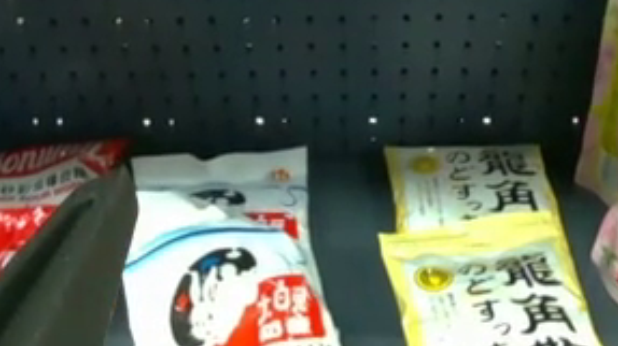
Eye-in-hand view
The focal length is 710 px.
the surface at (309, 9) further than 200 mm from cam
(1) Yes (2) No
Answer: (1) Yes
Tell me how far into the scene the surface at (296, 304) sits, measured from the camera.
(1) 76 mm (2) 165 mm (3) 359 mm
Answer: (3) 359 mm
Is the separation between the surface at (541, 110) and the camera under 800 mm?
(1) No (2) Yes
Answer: (2) Yes
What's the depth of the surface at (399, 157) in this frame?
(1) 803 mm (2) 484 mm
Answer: (2) 484 mm
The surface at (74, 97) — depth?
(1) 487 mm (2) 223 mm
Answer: (1) 487 mm
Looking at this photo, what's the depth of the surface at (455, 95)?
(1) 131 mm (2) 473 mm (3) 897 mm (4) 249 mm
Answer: (2) 473 mm
